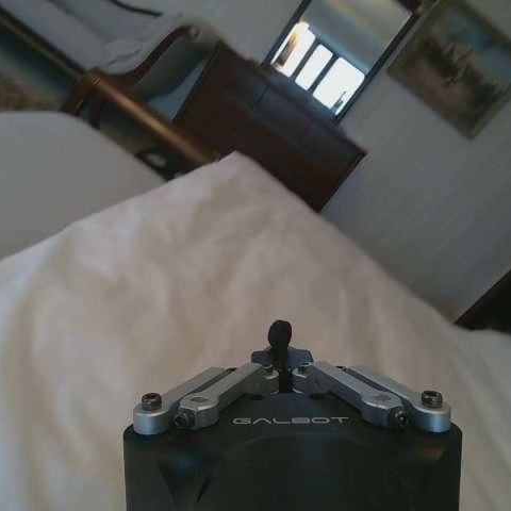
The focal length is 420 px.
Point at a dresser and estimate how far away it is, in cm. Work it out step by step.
Position in the image: (240, 109)
Endpoints: (197, 82), (349, 173)
Size in the image = √((349 - 197)² + (173 - 82)²) = 177 px
Actual size ≈ 113.6 cm
Distance = focal length · actual size / size in the image = 420 · 113.6 / 177 = 269.6 cm
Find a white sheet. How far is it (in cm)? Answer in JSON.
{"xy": [38, 350], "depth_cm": 31.4}
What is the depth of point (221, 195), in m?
0.923
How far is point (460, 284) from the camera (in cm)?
340.7
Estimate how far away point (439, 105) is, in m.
2.977
